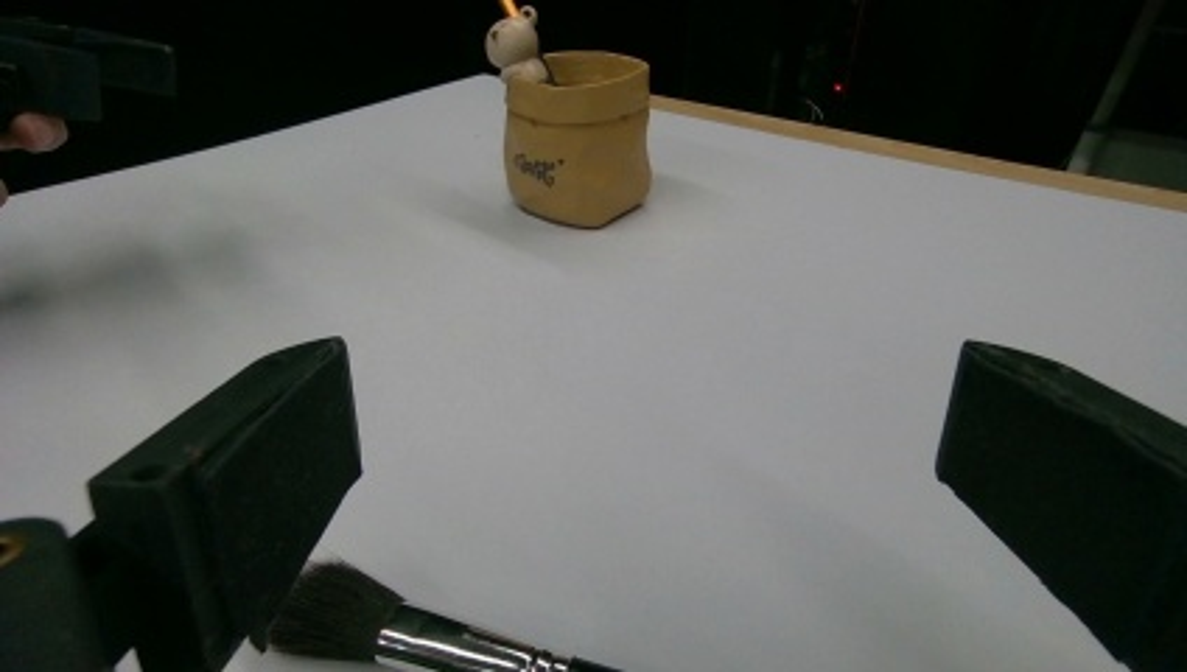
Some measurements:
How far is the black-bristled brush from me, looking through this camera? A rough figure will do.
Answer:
roughly 15 cm
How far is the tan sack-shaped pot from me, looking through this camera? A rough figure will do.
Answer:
roughly 31 cm
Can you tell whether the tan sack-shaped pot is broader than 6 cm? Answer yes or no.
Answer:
yes
